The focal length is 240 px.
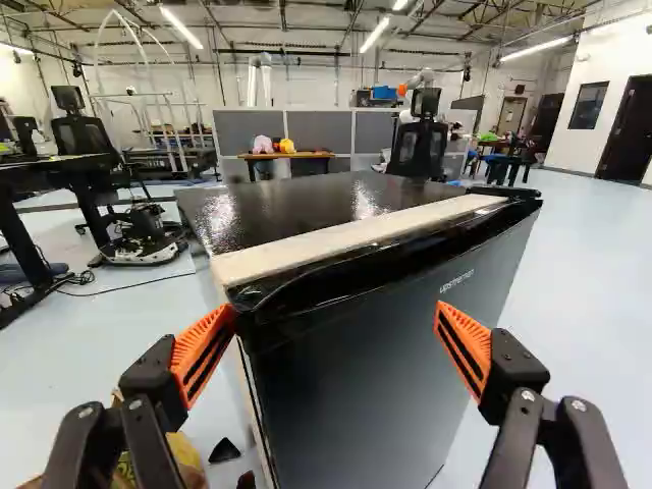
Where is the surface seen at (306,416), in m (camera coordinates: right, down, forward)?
(-0.025, 0.136, 0.203)

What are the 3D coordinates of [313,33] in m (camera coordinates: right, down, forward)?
(-0.579, -5.613, 6.091)

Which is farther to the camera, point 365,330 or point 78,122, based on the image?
point 78,122

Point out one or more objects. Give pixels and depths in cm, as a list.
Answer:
- fridge (357, 382): 22.9 cm

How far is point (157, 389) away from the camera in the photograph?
0.10m

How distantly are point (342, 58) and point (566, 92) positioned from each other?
5686 mm

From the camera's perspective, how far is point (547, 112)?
660.1cm

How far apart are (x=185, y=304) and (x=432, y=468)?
1.38 meters

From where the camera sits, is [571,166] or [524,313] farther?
[571,166]

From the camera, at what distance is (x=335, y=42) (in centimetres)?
631.6

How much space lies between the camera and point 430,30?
6.55 metres

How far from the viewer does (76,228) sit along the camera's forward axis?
2.41m

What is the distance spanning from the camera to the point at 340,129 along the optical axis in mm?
3017

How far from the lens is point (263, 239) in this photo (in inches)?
8.77

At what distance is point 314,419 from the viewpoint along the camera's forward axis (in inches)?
8.32

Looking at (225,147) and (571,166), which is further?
(571,166)

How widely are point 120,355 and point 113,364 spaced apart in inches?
2.08

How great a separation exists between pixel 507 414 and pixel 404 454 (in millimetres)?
416
